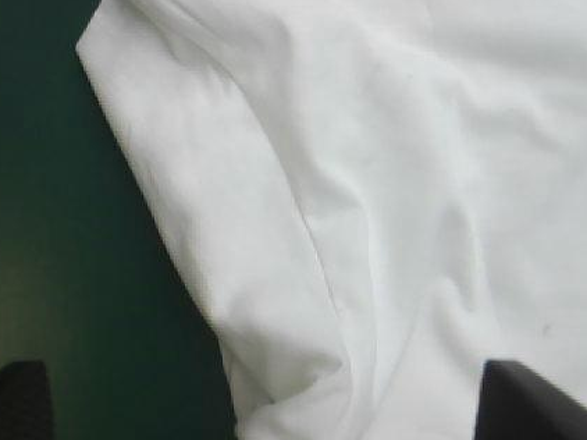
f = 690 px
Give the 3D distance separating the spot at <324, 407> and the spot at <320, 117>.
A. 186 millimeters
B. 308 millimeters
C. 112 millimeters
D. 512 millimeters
C. 112 millimeters
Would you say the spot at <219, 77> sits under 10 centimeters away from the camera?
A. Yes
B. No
B. No
